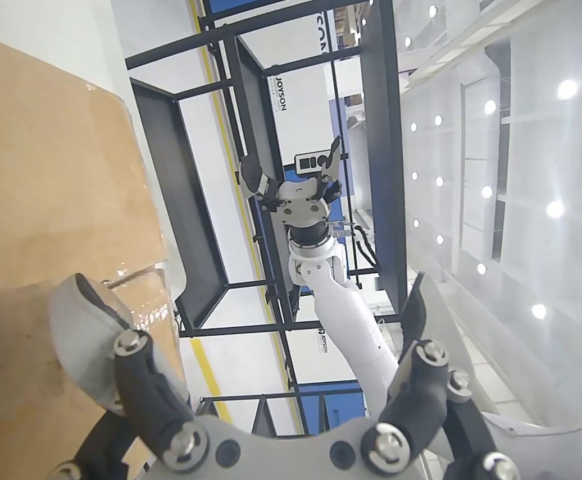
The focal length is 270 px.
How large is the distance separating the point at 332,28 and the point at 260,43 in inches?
26.35

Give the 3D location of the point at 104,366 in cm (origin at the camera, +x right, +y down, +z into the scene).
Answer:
(-5.5, 3.7, 7.3)

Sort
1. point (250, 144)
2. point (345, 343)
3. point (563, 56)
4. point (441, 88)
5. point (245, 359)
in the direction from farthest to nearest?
1. point (441, 88)
2. point (563, 56)
3. point (245, 359)
4. point (250, 144)
5. point (345, 343)

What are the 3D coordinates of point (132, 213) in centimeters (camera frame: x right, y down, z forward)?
(-11.6, -2.0, 19.5)

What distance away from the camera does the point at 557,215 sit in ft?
12.747

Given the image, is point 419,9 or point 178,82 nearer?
point 178,82

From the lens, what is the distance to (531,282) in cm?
425.7

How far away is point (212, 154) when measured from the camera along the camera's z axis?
254.6 cm

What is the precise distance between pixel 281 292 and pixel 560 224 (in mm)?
5168

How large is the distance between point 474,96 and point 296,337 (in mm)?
4821

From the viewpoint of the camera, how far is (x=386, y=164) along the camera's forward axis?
2.270ft

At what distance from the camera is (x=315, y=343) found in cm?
342.4

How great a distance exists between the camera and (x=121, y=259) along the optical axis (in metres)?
0.176

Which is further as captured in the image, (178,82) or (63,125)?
(178,82)

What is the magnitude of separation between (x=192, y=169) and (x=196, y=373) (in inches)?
49.29

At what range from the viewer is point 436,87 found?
4.961 metres

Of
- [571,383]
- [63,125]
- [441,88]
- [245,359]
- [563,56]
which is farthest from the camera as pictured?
[441,88]

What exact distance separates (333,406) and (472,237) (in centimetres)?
403.8

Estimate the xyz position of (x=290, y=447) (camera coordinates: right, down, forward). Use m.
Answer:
(0.000, 0.046, 0.054)

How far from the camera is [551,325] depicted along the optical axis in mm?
4066

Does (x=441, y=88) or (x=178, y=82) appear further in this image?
(x=441, y=88)

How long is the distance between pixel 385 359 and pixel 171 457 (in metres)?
0.427

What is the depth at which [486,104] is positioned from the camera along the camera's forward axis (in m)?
4.360
